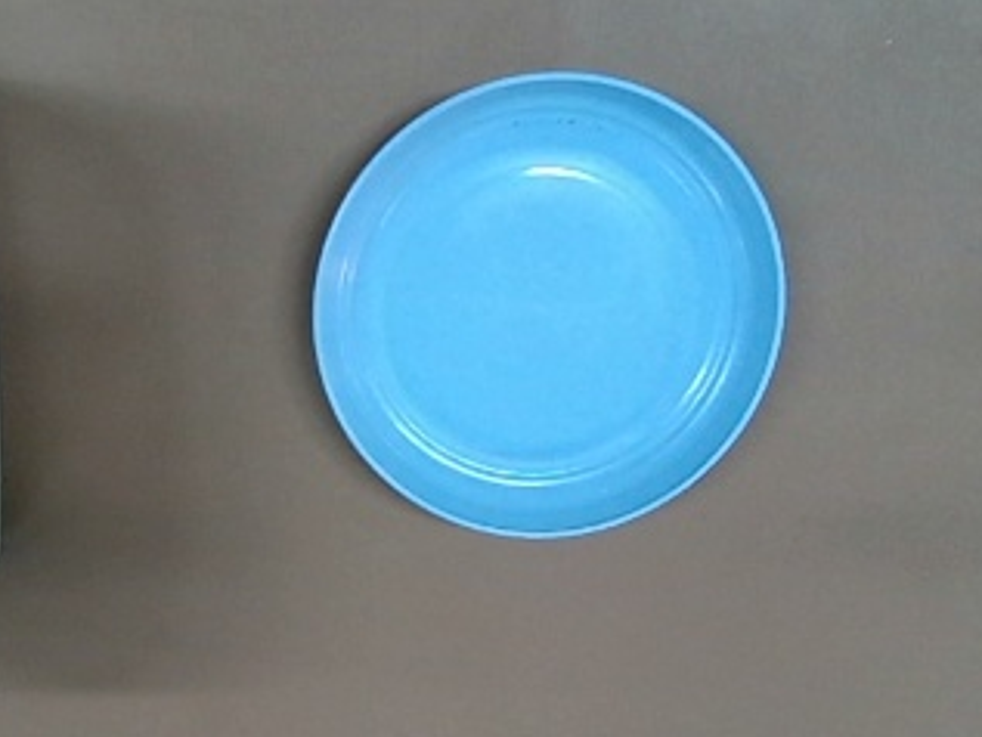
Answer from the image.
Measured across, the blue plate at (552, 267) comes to 20.0 centimeters.
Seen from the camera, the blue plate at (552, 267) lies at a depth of 51.7 centimeters.
